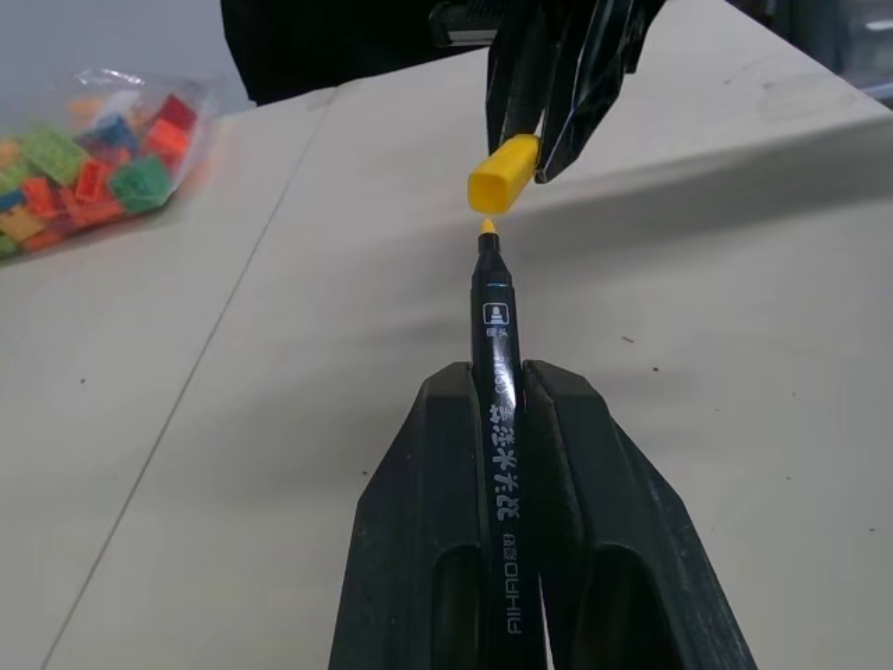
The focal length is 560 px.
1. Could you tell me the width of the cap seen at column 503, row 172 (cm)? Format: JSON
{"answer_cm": 1.2}
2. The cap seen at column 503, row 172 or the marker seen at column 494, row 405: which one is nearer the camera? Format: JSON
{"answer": "marker"}
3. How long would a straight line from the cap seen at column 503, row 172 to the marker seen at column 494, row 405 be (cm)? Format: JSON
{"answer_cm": 6.1}
